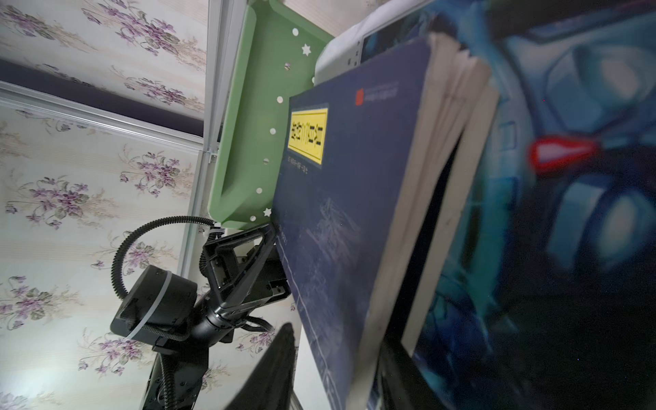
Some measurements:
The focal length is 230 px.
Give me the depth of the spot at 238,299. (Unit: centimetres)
The spot at 238,299 sits about 22.9 cm away.
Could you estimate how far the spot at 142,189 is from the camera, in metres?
0.644 m from the camera.
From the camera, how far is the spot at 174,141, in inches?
Its depth is about 26.1 in.
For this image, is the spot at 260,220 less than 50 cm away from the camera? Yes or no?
Yes.
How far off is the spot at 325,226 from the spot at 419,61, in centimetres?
The distance is about 7.8 cm.
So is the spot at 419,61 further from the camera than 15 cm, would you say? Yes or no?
No.
